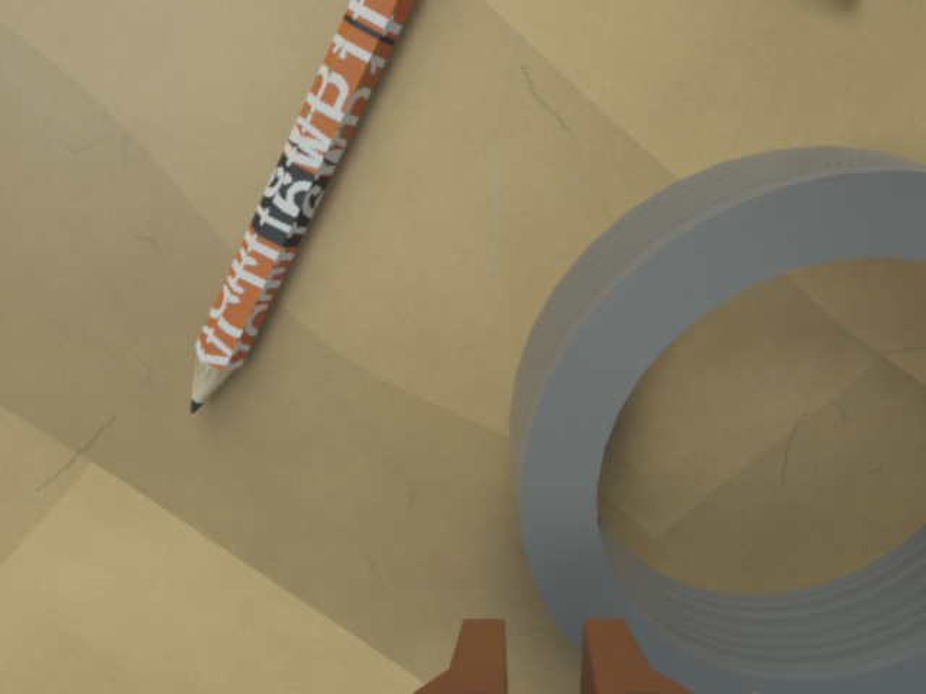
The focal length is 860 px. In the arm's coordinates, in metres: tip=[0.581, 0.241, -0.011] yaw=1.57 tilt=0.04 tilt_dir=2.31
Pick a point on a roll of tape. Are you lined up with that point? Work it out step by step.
Roll of tape: pixel (601, 363)
Going straight down, the gripper lands at: (524, 550)
Error right in the image: about 0.009 m
Error up in the image: about 0.049 m
Image right, in the arm's axes = (cos(yaw), sin(yaw)) = (cos(1.57), sin(1.57)) = (0.001, 1.000)
Image up, in the arm's axes = (-sin(yaw), cos(yaw)) = (-1.000, 0.001)
Move = error right * image right + error up * image up = 0.009 * (0.001, 1.000) + 0.049 * (-1.000, 0.001) = (-0.049, 0.009) m
New position = tip + move = (0.581, 0.241) + (-0.049, 0.009) = (0.532, 0.250) m
Distance to move = sqrt((-0.049)^2 + 0.009^2) = 0.050 m
Lined up (within 0.02 m)? 0.050 >= 0.02, so no
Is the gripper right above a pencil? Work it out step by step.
Pencil: pixel (295, 188)
Going straight down, the gripper lands at: (524, 550)
Error right in the image: about -0.037 m
Error up in the image: about 0.073 m
Image right, in the arm's axes = (cos(yaw), sin(yaw)) = (cos(1.57), sin(1.57)) = (0.001, 1.000)
Image up, in the arm's axes = (-sin(yaw), cos(yaw)) = (-1.000, 0.001)
Move = error right * image right + error up * image up = -0.037 * (0.001, 1.000) + 0.073 * (-1.000, 0.001) = (-0.073, -0.037) m
New position = tip + move = (0.581, 0.241) + (-0.073, -0.037) = (0.508, 0.204) m
Distance to move = sqrt((-0.073)^2 + (-0.037)^2) = 0.082 m
Lined up (within 0.02 m)? 0.082 >= 0.02, so no
